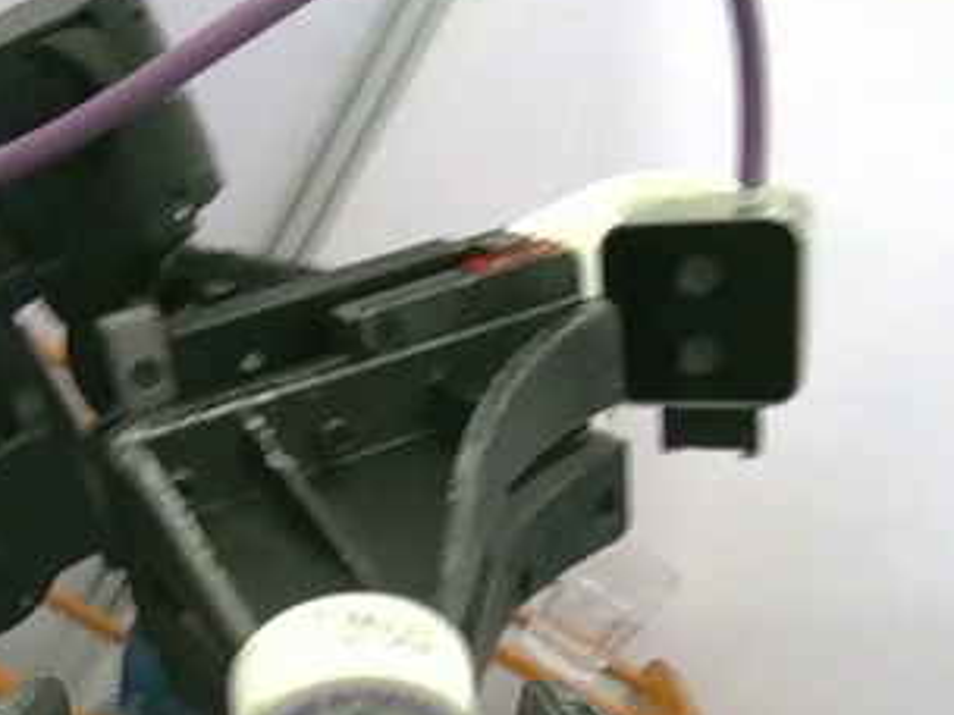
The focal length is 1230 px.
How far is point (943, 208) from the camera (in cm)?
67.6
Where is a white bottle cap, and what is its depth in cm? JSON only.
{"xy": [353, 688], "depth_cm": 14.3}
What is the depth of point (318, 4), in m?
0.855
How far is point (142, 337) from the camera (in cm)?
21.6
